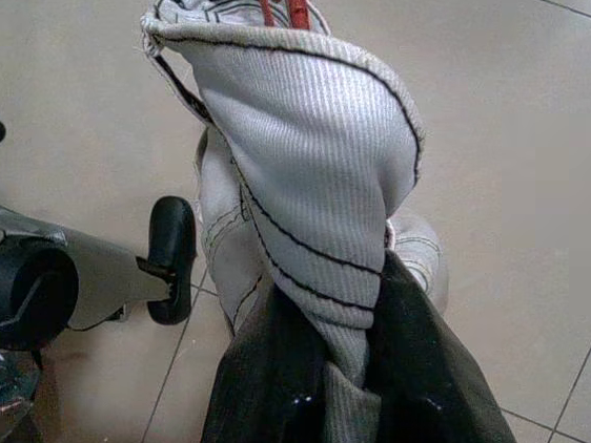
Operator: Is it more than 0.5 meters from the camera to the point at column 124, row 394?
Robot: yep
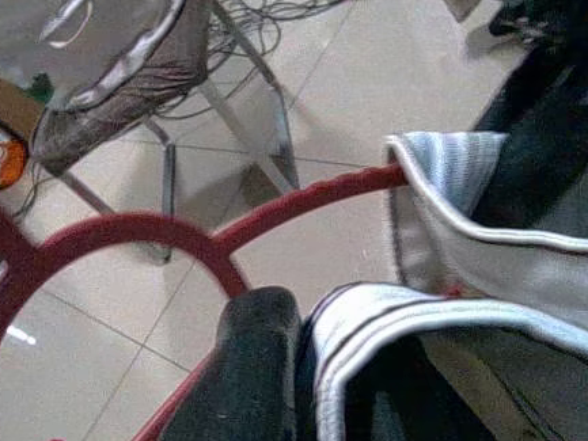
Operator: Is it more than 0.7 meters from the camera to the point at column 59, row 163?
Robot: yep
